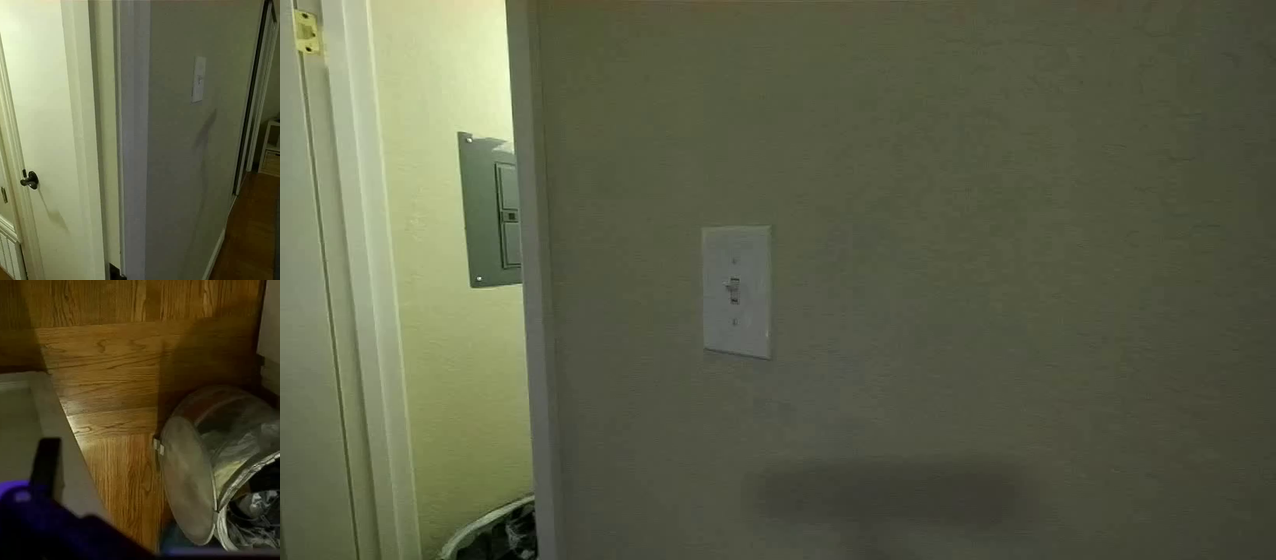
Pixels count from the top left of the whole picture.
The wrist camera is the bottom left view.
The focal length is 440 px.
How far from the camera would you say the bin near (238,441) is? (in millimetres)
about 1386 millimetres
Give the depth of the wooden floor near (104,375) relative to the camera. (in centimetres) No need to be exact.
about 159 centimetres
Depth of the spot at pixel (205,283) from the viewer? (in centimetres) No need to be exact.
about 158 centimetres
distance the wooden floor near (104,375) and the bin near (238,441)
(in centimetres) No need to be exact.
about 53 centimetres
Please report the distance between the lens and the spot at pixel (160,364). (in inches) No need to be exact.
about 65 inches
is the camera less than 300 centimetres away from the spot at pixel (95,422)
yes
